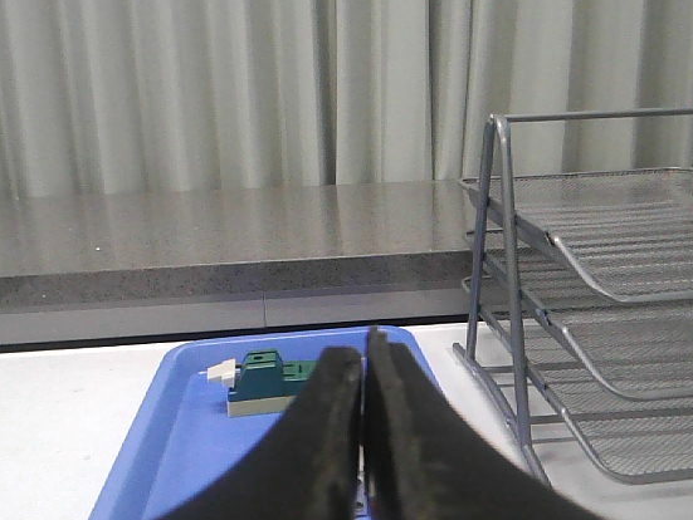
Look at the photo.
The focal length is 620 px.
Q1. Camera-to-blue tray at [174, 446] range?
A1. 52.5 cm

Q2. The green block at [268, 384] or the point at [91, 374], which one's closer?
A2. the green block at [268, 384]

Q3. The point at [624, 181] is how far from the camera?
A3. 70.8 cm

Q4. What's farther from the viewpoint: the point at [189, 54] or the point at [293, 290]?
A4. the point at [189, 54]

